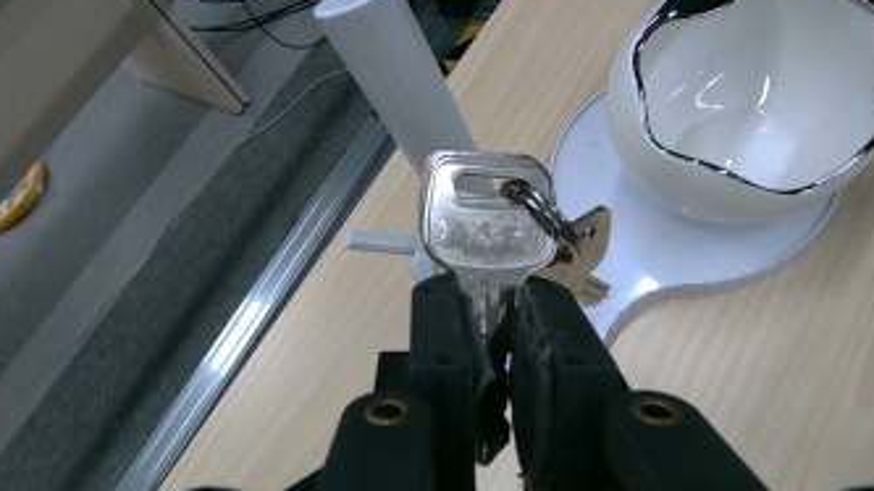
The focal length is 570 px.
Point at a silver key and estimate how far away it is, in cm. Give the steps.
Pixel: (484, 237)
Edge pixels: (423, 242), (555, 242)
Size in the image = 555 - 423 = 132 px
True size ≈ 2.7 cm
Distance from the camera = focal length × true size / size in the image = 570 × 2.7 / 132 = 11.7 cm
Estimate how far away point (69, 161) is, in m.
1.97
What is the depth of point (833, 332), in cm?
31.0
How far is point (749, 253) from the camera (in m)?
0.33
